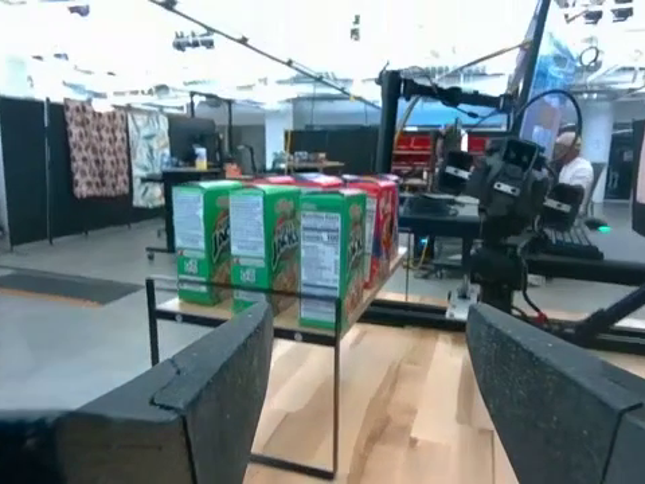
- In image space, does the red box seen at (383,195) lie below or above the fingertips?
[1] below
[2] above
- [2]
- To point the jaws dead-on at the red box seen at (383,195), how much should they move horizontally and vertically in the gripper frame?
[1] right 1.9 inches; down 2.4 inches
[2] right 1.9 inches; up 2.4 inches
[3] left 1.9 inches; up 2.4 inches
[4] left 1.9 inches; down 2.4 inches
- [1]
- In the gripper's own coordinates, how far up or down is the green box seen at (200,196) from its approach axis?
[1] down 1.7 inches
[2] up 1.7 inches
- [1]
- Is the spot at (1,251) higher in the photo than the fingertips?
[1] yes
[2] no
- [1]
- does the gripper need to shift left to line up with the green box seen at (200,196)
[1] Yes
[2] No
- [1]
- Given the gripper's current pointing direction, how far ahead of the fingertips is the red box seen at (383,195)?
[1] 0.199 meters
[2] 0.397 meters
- [2]
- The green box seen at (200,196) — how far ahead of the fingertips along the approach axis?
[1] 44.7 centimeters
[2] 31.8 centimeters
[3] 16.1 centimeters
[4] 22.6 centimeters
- [2]
